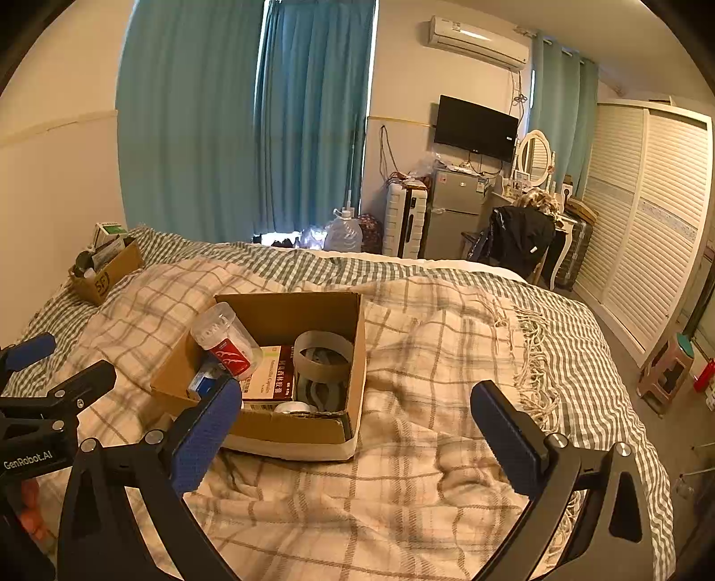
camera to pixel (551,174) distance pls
It's 208.8 centimeters away.
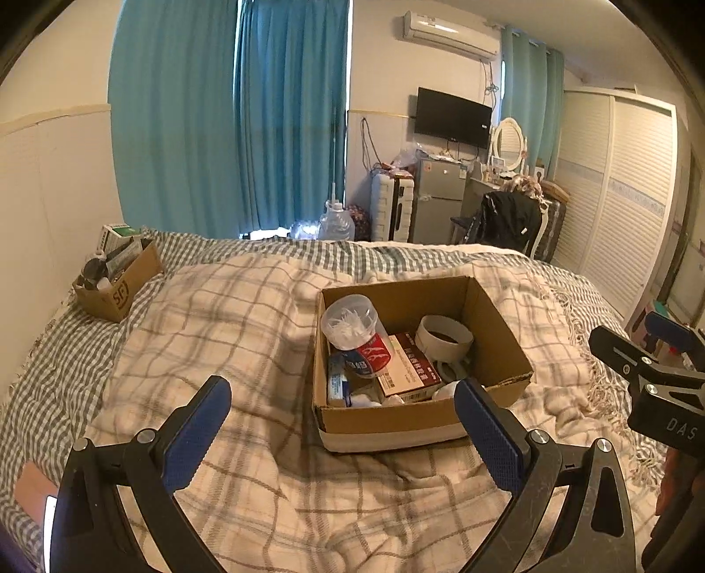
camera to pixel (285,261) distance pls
It's 51.1 centimeters away.
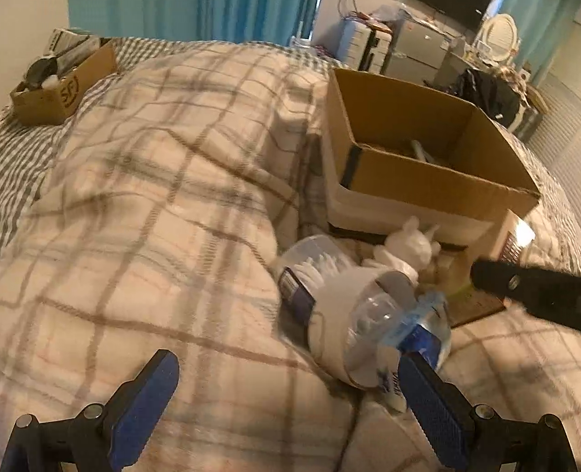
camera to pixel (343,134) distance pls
It's 22.0 centimeters away.
